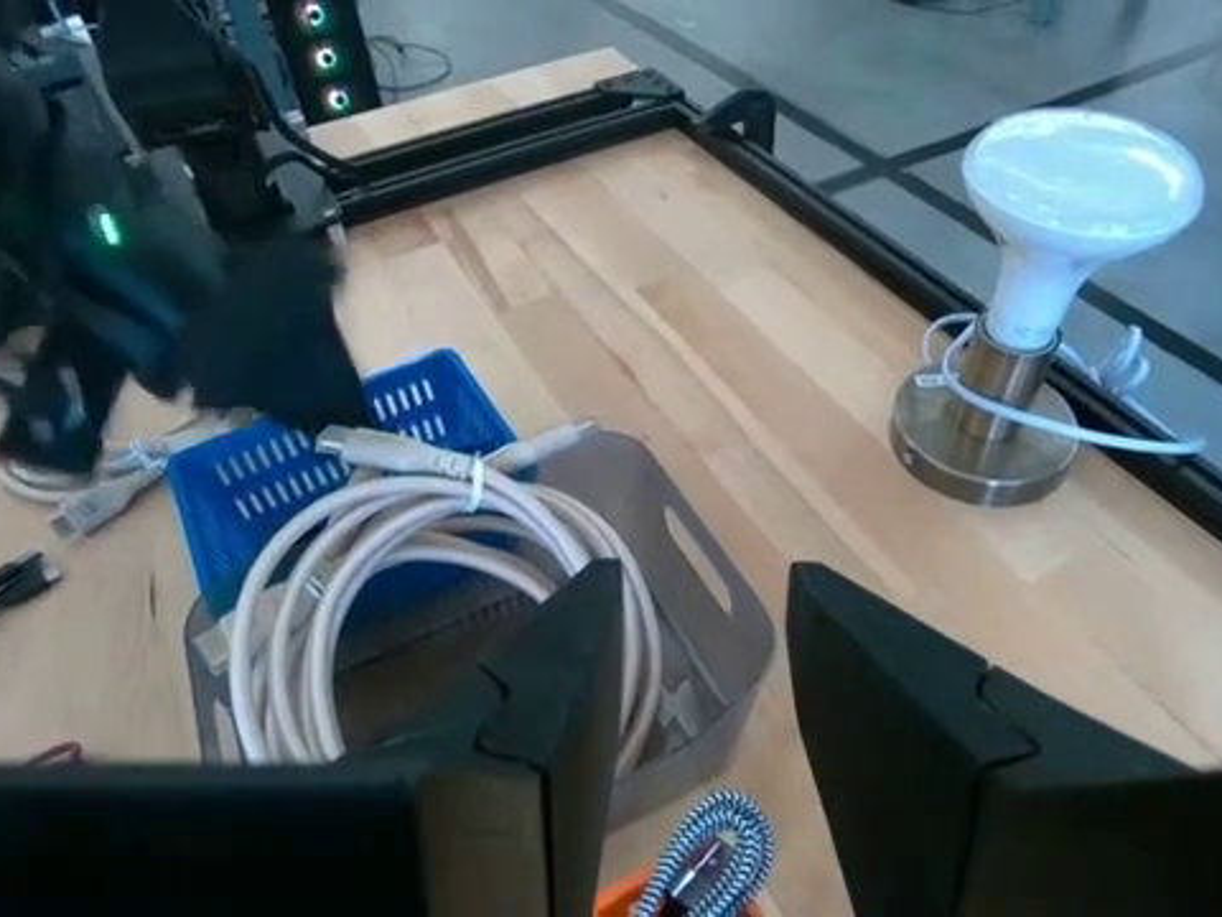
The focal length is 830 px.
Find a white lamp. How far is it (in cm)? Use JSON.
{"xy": [1083, 179], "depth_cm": 33.7}
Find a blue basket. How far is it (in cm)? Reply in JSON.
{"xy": [245, 480], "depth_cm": 42.6}
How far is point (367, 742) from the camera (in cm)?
36.1
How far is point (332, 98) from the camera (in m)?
1.833
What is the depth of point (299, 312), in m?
0.272
